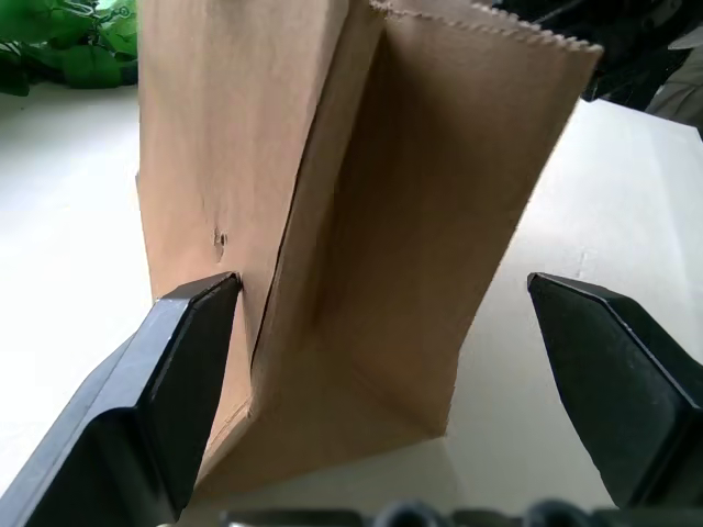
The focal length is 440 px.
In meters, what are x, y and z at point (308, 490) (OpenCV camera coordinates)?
(-0.014, 0.068, 0.134)

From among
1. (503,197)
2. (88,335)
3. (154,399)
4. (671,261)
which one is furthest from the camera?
(671,261)

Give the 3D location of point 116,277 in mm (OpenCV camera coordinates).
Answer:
(-110, 4, 203)

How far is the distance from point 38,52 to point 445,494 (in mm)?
421

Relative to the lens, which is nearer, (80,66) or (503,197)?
(503,197)

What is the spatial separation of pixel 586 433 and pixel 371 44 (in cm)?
7.8

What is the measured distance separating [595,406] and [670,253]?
0.285 m

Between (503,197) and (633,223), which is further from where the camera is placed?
(633,223)

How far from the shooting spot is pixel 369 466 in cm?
14.7

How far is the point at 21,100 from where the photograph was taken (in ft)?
1.080

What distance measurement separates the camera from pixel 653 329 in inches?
2.77

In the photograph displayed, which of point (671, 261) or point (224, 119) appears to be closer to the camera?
point (224, 119)

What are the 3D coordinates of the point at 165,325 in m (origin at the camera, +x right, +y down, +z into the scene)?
(-0.030, 0.009, 0.070)

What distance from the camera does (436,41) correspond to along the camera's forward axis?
0.071 m

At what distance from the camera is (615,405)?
7.2 centimetres

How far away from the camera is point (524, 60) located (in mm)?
67

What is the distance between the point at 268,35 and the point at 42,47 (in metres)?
0.368

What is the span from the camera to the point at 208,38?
4.51 inches

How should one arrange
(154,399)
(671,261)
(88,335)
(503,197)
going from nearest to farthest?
(154,399) < (503,197) < (88,335) < (671,261)

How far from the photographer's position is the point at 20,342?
0.169m

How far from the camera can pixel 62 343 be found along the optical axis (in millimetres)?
170

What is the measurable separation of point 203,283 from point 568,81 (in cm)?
7.3

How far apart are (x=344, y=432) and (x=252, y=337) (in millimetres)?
64
